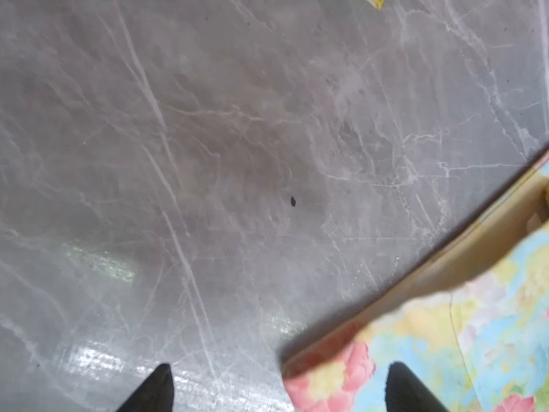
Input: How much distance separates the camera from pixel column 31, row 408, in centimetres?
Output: 12.2 centimetres.
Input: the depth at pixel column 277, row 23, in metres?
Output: 0.125 metres.
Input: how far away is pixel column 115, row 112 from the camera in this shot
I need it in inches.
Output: 4.6 inches.
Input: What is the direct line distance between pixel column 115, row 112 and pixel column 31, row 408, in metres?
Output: 0.116 metres.
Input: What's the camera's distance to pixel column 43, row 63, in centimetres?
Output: 10.9 centimetres.
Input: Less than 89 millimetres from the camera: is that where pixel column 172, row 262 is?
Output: No.
